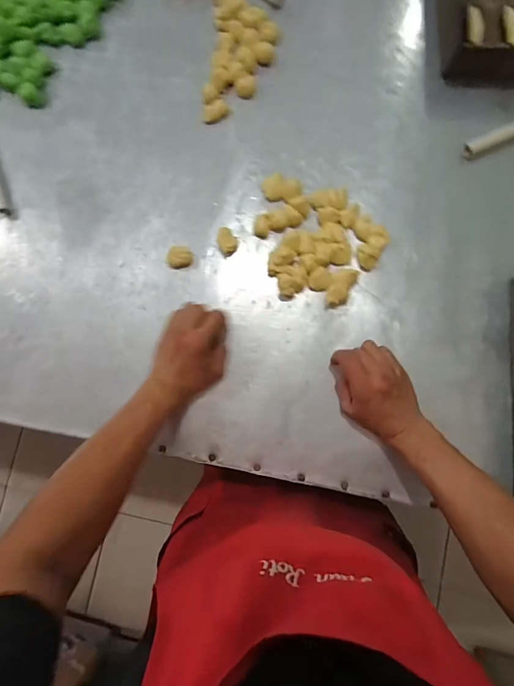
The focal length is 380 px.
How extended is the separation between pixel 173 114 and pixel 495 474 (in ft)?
2.45

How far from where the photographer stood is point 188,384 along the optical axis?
1.648 feet

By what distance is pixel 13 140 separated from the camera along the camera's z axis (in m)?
0.62

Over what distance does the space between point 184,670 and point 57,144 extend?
28.16 inches

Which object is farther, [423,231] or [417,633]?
[423,231]

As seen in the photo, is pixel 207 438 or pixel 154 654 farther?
pixel 207 438

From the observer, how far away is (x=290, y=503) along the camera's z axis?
55.6cm

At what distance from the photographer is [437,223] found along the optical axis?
0.56 m

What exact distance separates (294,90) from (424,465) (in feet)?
1.95

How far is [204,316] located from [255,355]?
0.10 meters

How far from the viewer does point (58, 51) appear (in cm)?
64.4

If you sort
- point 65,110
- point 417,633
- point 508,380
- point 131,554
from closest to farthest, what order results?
point 417,633, point 508,380, point 65,110, point 131,554

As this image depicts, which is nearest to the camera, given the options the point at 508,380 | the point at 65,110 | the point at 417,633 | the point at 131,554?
the point at 417,633

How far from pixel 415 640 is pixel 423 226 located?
515mm

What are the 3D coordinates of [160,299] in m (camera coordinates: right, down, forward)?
(-0.149, -0.067, 0.578)

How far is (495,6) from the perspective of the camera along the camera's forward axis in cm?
59.6

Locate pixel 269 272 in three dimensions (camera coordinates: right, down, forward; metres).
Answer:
(0.019, -0.108, 0.574)

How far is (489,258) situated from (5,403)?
2.491 ft

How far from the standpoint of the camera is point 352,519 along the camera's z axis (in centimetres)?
57.6

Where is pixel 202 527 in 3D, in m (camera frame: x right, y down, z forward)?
(-0.076, 0.258, 0.525)

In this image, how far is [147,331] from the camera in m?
0.57

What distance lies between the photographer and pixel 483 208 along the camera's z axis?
1.885 ft

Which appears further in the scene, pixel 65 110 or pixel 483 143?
pixel 65 110
